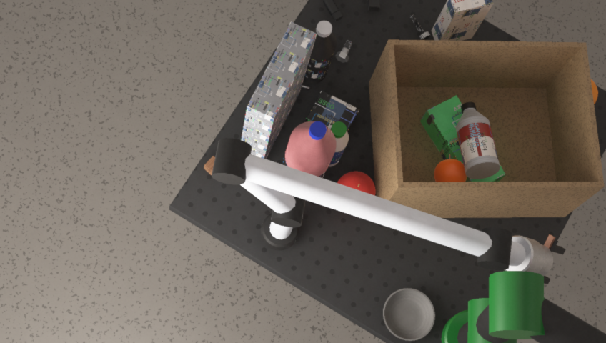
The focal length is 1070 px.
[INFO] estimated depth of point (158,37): 10.0 ft
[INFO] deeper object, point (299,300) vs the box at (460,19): Point (299,300)
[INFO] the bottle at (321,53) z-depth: 7.0 ft
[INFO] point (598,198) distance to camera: 10.0 ft
